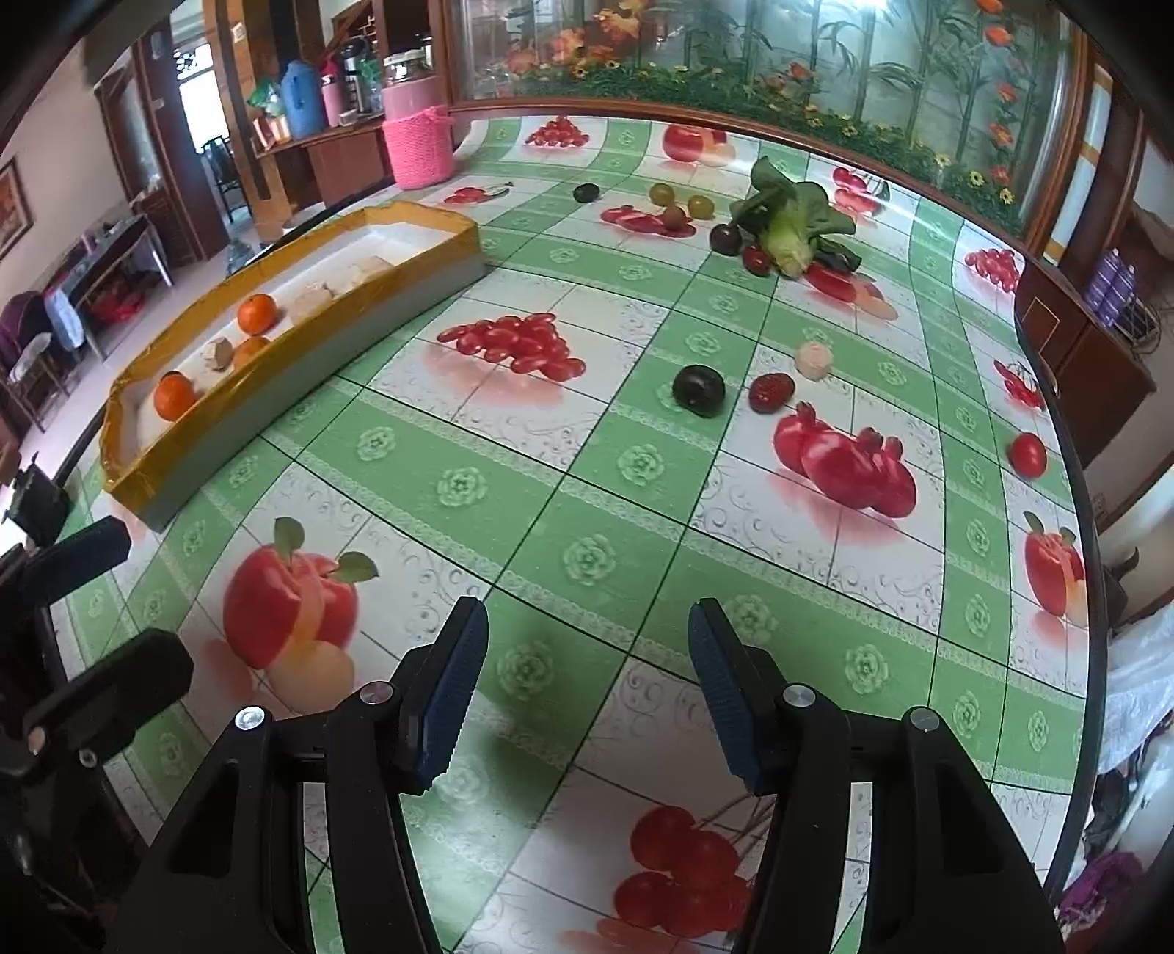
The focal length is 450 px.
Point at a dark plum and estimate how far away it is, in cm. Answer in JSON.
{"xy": [699, 391], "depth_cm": 20.7}
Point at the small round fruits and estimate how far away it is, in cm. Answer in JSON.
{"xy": [665, 195], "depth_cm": 36.1}
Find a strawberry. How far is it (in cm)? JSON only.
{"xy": [771, 393], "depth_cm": 21.3}
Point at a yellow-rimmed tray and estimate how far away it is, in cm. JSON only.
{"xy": [309, 346], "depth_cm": 21.0}
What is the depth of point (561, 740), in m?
0.138
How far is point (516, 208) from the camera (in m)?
0.368
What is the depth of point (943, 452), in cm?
20.9
